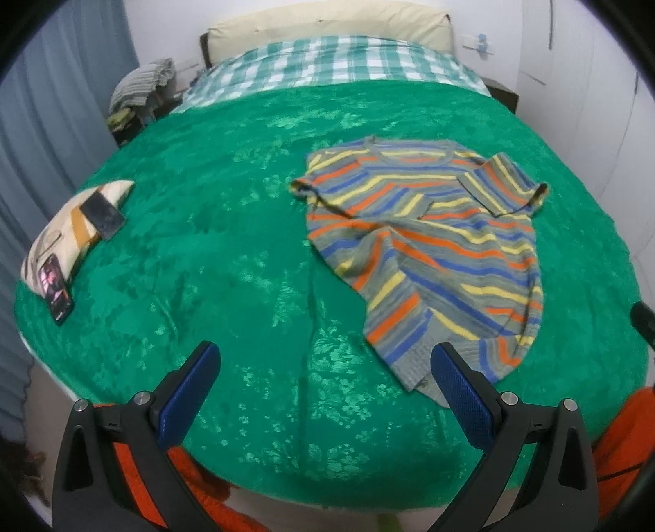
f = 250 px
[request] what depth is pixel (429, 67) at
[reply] Pixel (429, 67) has a depth from the camera of 0.916 meters.
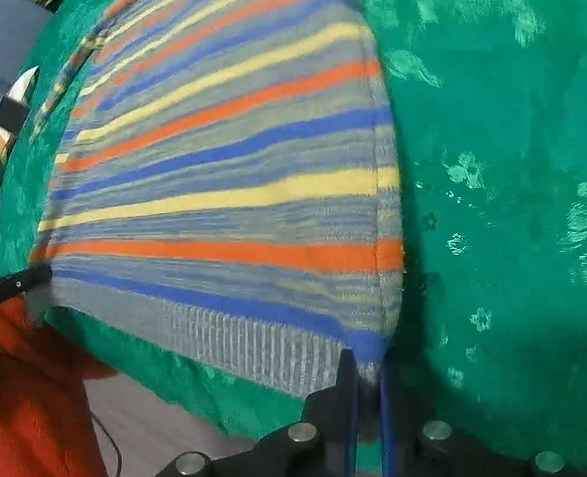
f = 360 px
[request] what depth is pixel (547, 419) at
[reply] Pixel (547, 419) has a depth from the camera of 0.089 meters.
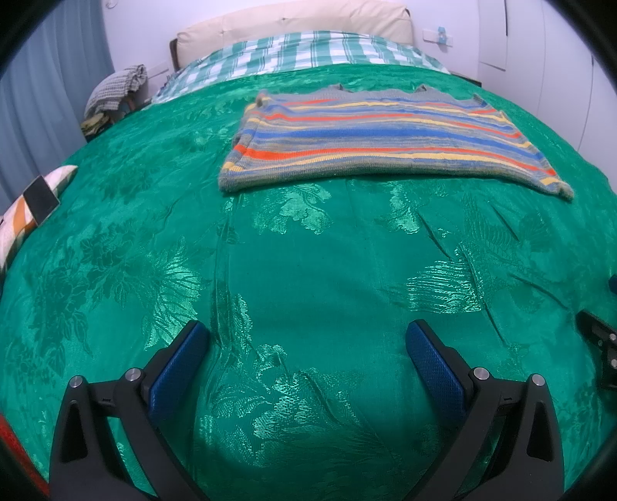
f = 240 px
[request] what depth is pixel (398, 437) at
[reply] Pixel (398, 437) has a depth from the camera of 0.063 meters.
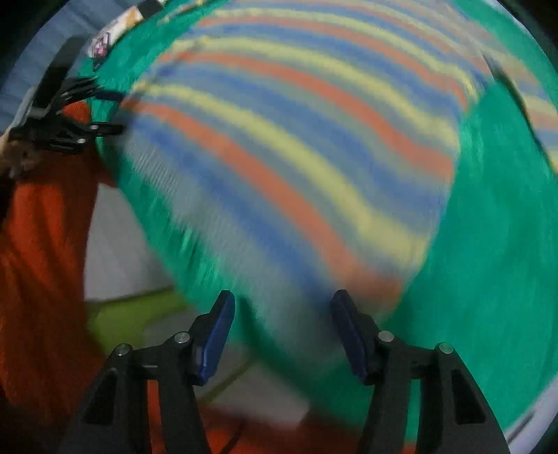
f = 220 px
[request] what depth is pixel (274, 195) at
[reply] Pixel (274, 195) has a depth from the camera of 0.120 meters.
